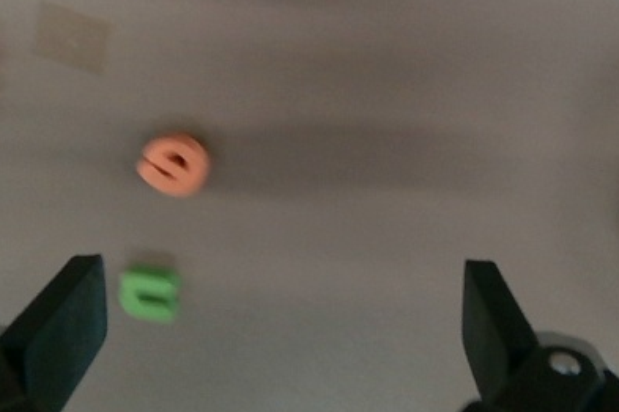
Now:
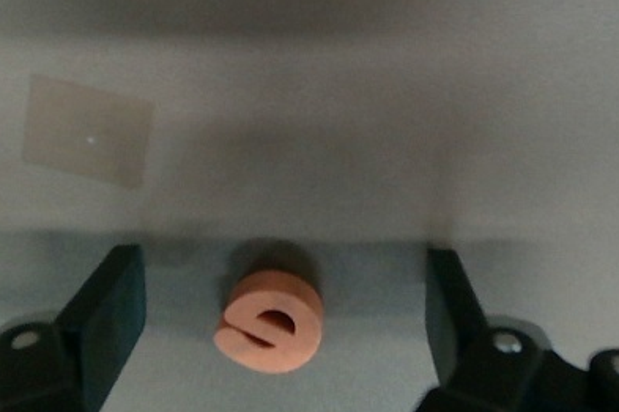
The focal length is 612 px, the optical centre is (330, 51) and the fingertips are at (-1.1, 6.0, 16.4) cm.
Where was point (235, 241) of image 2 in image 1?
[157, 113]
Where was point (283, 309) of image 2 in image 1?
[181, 154]
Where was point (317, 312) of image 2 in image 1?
[203, 158]
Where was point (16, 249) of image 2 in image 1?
[25, 106]
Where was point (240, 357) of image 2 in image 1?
[150, 180]
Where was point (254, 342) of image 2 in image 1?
[161, 172]
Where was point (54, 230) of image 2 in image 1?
[48, 97]
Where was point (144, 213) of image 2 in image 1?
[102, 90]
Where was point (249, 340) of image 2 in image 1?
[158, 171]
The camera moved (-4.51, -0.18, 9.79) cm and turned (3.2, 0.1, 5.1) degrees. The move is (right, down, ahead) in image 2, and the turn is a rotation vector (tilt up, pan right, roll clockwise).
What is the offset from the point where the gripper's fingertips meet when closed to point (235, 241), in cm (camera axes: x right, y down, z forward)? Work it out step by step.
Match in image 1: (157, 113)
Lens distortion: small
Without the rotation = (157, 113) rotated by (-3.2, -0.1, -5.1) degrees = (162, 163)
Shift in y = 163 - 241 = -78 px
Pixels from centre = 163 - 51 = 112 px
Depth = (focal length * move down - pixels from centre * move ahead) / shift = (612 * (-0.18) - 112 * 9.79) / (-78) = (-110.16 - 1096.48) / (-78) = -1206.64 / (-78) = 15.5 cm
Right of the camera = (x - centre x) * depth / focal length = (235 - 330) * 15.5 / 612 = -2.4 cm
Down from the camera = (y - centre y) * depth / focal length = (241 - 51) * 15.5 / 612 = 4.8 cm
Offset = (right, down, depth) - fingertips = (-2.4, 4.8, 15.5) - (-1.1, 6.0, 16.4) = (-1.3, -1.2, -0.9) cm
Is that point where the fingertips would close? maybe
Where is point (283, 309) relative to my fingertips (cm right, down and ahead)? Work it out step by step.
Match in image 1: (181, 154)
Lens distortion: small
Without the rotation = (181, 154) rotated by (-3.2, -0.1, -5.1) degrees = (190, 203)
Shift in y = 203 - 309 = -106 px
Pixels from centre = 203 - 51 = 152 px
Depth = (focal length * move down - pixels from centre * move ahead) / shift = (612 * (-0.18) - 152 * 9.79) / (-106) = (-110.16 - 1488.08) / (-106) = -1598.24 / (-106) = 15.1 cm
Right of the camera = (x - centre x) * depth / focal length = (283 - 330) * 15.1 / 612 = -1.2 cm
Down from the camera = (y - centre y) * depth / focal length = (309 - 51) * 15.1 / 612 = 6.4 cm
Offset = (right, down, depth) - fingertips = (-1.2, 6.4, 15.1) - (-1.1, 6.0, 16.4) = (-0.1, 0.4, -1.3) cm
Is that point where the fingertips would close? yes
